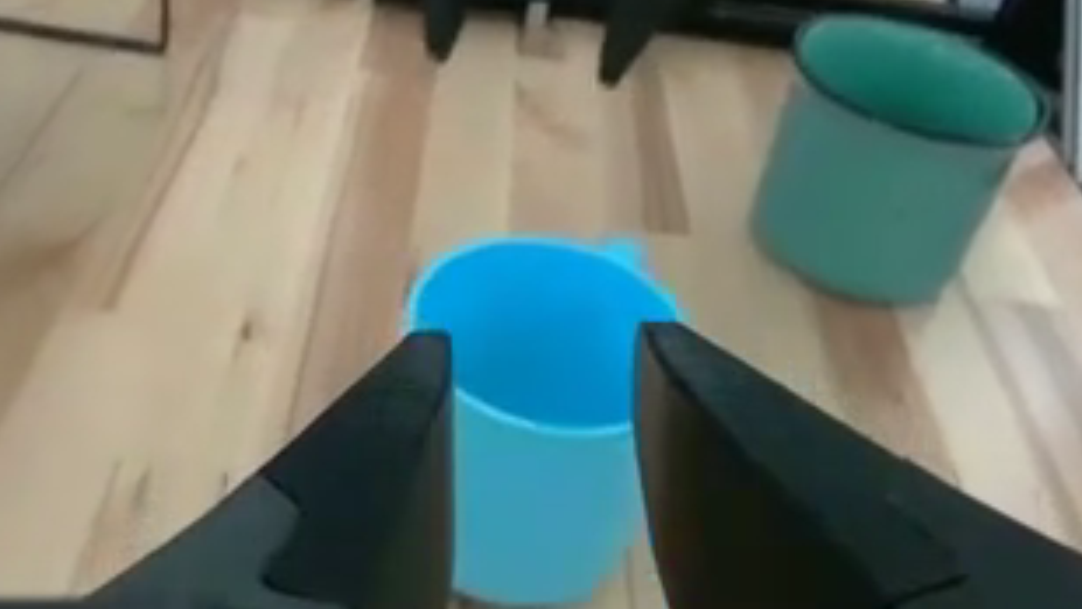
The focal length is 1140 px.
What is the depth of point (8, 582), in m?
0.341
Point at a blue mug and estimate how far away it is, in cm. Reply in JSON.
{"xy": [544, 306], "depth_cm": 37.4}
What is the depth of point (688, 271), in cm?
51.8
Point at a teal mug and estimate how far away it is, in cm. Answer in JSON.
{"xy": [901, 75], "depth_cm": 53.5}
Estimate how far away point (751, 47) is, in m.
0.721
